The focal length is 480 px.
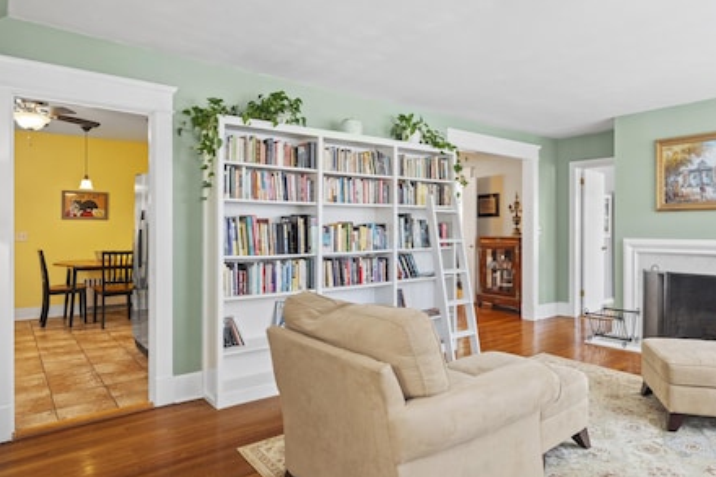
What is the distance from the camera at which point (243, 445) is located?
2785mm

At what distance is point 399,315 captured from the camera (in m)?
1.70

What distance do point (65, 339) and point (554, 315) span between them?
593cm

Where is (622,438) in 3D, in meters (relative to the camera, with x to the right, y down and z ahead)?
(1.51, 1.14, 2.64)

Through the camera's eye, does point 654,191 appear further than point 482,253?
No

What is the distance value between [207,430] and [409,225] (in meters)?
2.43

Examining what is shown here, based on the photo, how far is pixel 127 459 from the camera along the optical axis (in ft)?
8.66

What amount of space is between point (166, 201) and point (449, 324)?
2.55 metres

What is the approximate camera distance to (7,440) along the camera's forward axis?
289 centimetres

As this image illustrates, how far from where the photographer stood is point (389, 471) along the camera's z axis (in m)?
1.55

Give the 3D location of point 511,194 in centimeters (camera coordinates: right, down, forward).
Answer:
(242, -68, 737)

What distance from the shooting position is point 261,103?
3753 mm

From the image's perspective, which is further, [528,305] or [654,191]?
[528,305]

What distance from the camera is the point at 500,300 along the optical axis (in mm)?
7102

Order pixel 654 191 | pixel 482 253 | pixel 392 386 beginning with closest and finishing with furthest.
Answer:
pixel 392 386 → pixel 654 191 → pixel 482 253

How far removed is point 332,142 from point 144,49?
4.96ft

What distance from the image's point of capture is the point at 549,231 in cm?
646

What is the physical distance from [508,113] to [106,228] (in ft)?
19.1

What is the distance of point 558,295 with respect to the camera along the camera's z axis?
6.51m

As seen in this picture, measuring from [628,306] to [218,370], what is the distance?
13.8ft

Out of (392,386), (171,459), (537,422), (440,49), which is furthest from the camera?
(440,49)

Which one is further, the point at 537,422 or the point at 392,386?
the point at 537,422

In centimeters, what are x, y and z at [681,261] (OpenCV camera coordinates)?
(329, 23, 468)
